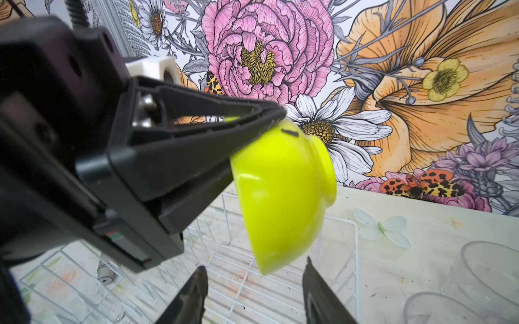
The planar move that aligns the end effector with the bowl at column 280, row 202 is 0.5 inches to the right and 1.5 inches up.
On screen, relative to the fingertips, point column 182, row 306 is lower.
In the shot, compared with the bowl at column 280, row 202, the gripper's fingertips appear lower.
